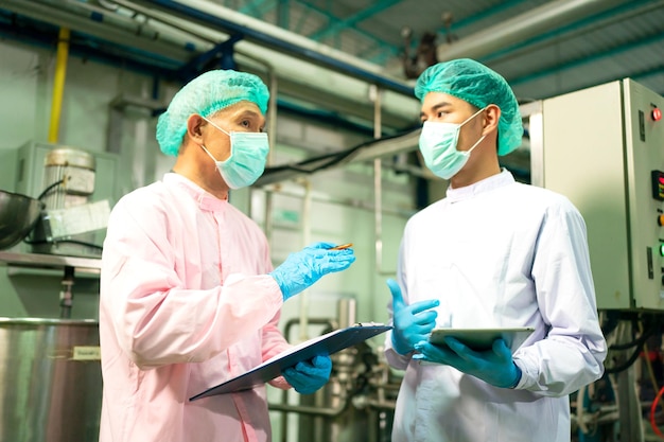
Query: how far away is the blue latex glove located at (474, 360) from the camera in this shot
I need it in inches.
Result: About 63.2 in from the camera.
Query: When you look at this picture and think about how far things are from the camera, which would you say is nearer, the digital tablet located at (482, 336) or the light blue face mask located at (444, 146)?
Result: Closer: the digital tablet
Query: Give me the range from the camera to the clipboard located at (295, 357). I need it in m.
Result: About 1.658 m.
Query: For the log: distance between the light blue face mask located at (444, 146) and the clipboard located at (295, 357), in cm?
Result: Just about 55.7 cm.
